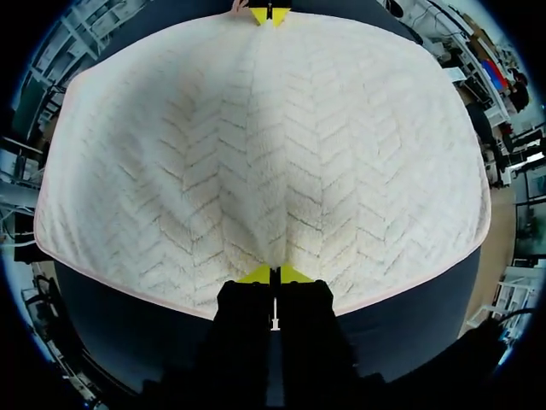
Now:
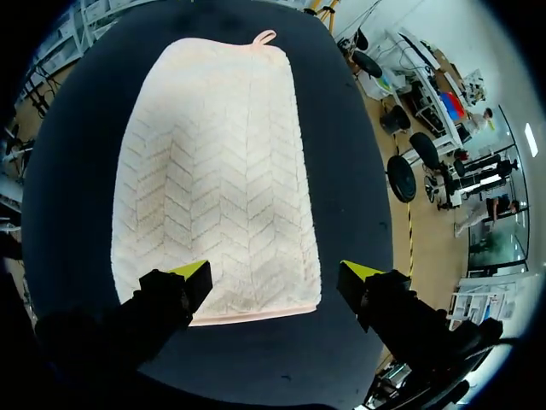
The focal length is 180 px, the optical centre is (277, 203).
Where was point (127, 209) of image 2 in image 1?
[177, 203]
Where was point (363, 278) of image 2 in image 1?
on the gripper
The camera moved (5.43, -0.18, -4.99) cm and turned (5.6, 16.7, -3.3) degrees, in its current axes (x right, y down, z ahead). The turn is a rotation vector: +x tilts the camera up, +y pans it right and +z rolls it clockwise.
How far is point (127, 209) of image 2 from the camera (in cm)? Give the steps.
Same point in image 1: (177, 203)
Lens distortion: too large to triangulate
Depth ≈ 13.8 cm
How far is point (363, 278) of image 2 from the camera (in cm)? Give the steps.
Same point in image 1: it moves with the camera, so can't triangulate
Depth ≈ 7.3 cm
